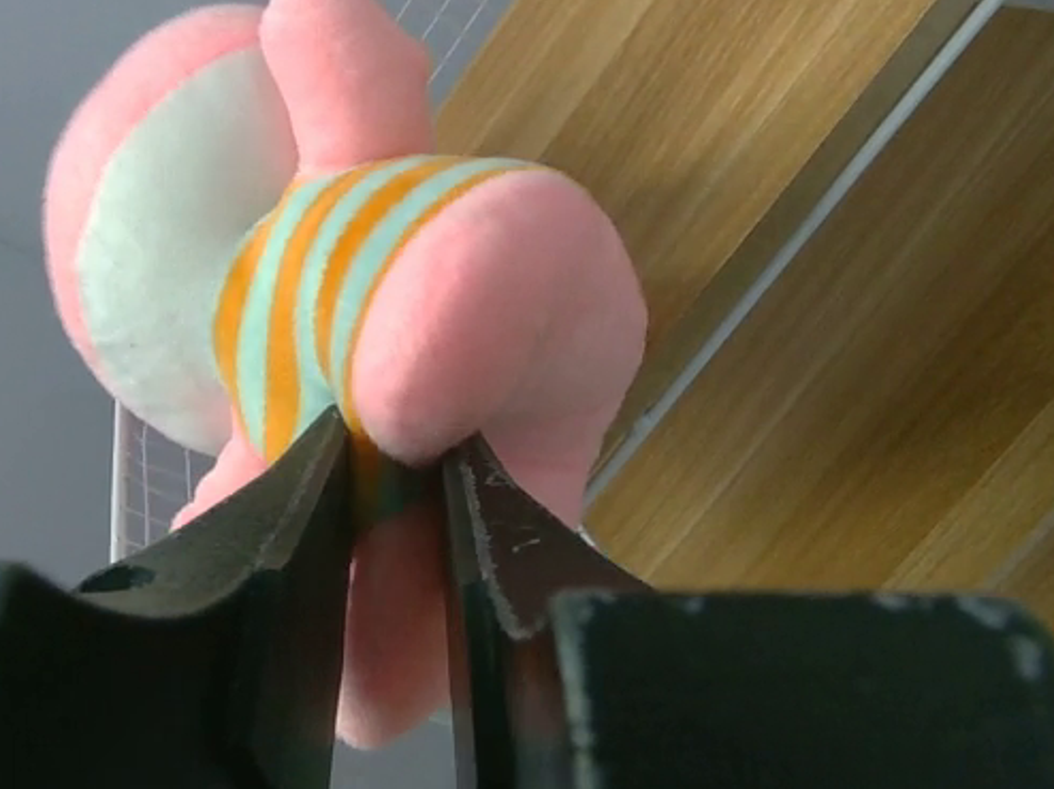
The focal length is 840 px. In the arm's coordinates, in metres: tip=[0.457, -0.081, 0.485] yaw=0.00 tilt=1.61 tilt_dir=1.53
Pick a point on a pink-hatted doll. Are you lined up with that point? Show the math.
Pink-hatted doll: at (269, 250)
Spot straight below the gripper: (401, 428)
Offset right in the image ≈ -0.001 m
Offset up in the image ≈ 0.024 m
Image right, in the arm's axes = (cos(yaw), sin(yaw)) = (cos(0.00), sin(0.00)) = (1.000, 0.000)
Image up, in the arm's axes = (-sin(yaw), cos(yaw)) = (0.000, 1.000)
Move = offset right * image right + offset up * image up = -0.001 * (1.000, 0.000) + 0.024 * (0.000, 1.000) = (-0.001, 0.024) m
New position = tip + move = (0.457, -0.081) + (-0.001, 0.024) = (0.456, -0.057) m
Length of the move = sqrt((-0.001)^2 + 0.024^2) = 0.024 m
Lined up (within 0.02 m)? 0.024 >= 0.02, so no
